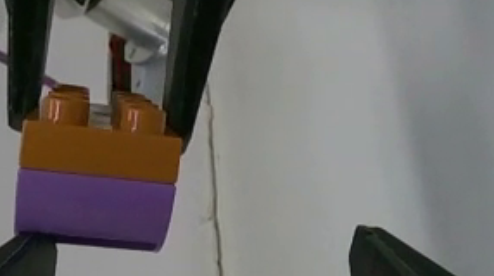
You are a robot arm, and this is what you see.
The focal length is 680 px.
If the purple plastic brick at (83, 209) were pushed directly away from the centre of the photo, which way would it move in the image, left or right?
Left.
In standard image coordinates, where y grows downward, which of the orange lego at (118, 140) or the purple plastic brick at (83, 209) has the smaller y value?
The orange lego.
